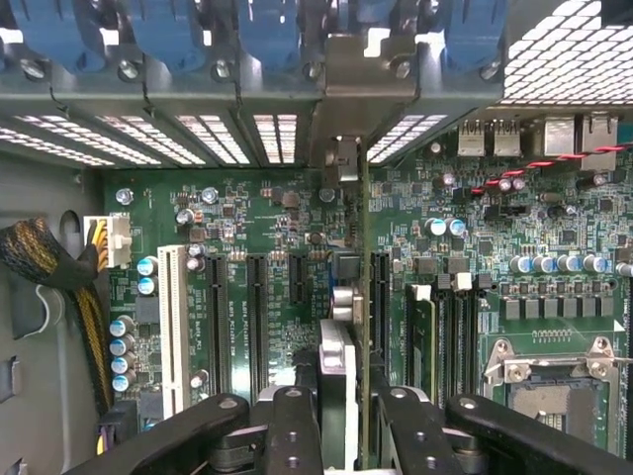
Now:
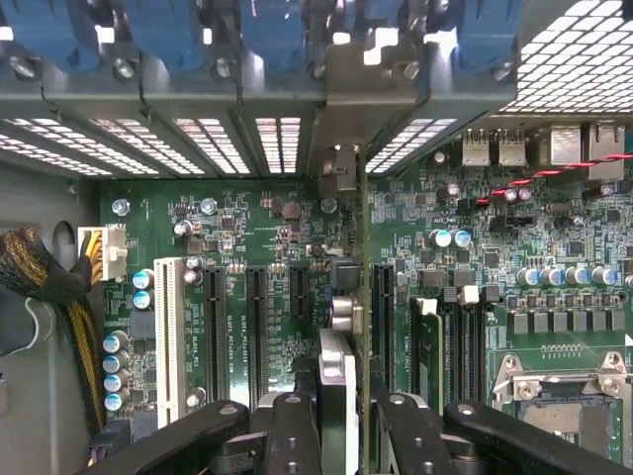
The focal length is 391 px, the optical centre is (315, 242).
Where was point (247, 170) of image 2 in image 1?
[247, 161]
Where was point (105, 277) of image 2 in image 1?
[110, 264]
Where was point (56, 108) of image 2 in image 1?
[64, 106]
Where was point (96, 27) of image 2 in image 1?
[101, 29]
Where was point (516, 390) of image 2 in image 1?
[507, 373]
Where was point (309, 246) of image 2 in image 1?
[307, 234]
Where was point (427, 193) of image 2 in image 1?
[423, 182]
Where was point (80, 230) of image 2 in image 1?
[86, 219]
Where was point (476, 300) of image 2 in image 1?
[469, 287]
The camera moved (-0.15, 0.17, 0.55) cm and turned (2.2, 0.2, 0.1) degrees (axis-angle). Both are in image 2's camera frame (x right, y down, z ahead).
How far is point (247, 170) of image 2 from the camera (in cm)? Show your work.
In image 1: (247, 161)
Lens distortion: small
Without the rotation = (247, 161) rotated by (-2.2, -0.2, -0.1) degrees = (246, 177)
Parallax in y = 177 − 170 = 7 px, too small to triangulate
Depth ≈ 17.1 cm
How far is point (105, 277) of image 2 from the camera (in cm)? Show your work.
In image 1: (110, 264)
Lens distortion: small
Without the rotation = (110, 264) rotated by (-2.2, -0.2, -0.1) degrees = (108, 280)
Parallax in x = 108 − 105 = 3 px, too small to triangulate
Depth ≈ 16.6 cm
